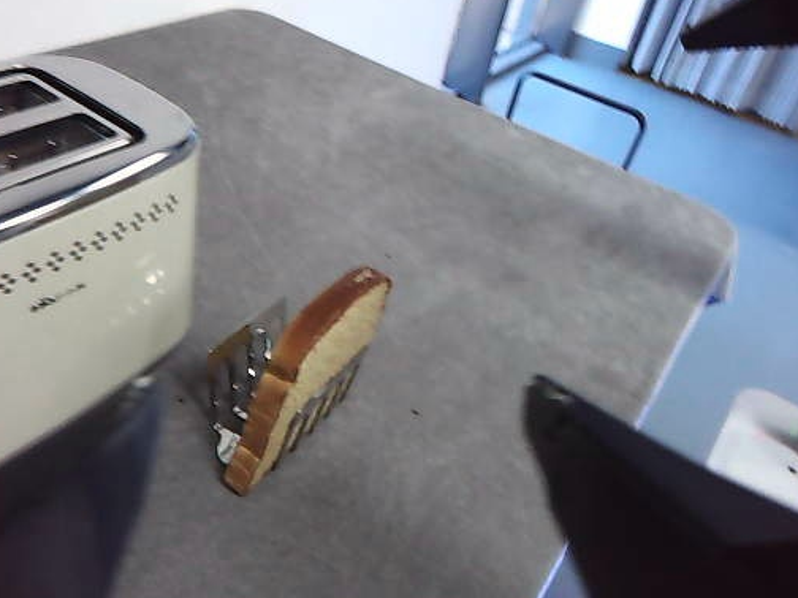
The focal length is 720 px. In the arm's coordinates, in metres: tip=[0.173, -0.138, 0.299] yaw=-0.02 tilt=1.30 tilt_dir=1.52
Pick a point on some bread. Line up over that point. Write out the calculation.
Bread: pixel (311, 367)
Where the gripper would land: below the picture
Error right in the picture ≈ 0.003 m
Error up in the picture ≈ 0.205 m
Picture right, in the arm's axes = (cos(yaw), sin(yaw)) = (cos(-0.02), sin(-0.02)) = (1.000, -0.020)
Picture up, in the arm's axes = (-sin(yaw), cos(yaw)) = (0.020, 1.000)
Move = error right × picture right + error up × picture up = 0.003 × (1.000, -0.020) + 0.205 × (0.020, 1.000) = (0.007, 0.205) m
Goal = tip + move = (0.173, -0.138) + (0.007, 0.205) = (0.180, 0.067) m
Distance to move = √(0.007² + 0.205²) = 0.205 m
Lined up to begin with (within 0.02 m)? 0.205 ≥ 0.02, so no
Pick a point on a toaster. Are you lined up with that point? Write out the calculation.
Toaster: pixel (11, 201)
Where the gripper would land: below the picture
Error right in the picture ≈ -0.148 m
Error up in the picture ≈ 0.211 m
Picture right, in the arm's axes = (cos(yaw), sin(yaw)) = (cos(-0.02), sin(-0.02)) = (1.000, -0.020)
Picture up, in the arm's axes = (-sin(yaw), cos(yaw)) = (0.020, 1.000)
Move = error right × picture right + error up × picture up = -0.148 × (1.000, -0.020) + 0.211 × (0.020, 1.000) = (-0.144, 0.214) m
Goal = tip + move = (0.173, -0.138) + (-0.144, 0.214) = (0.029, 0.076) m
Distance to move = √((-0.144)² + 0.214²) = 0.258 m
Lined up (within 0.02 m)? 0.258 ≥ 0.02, so no
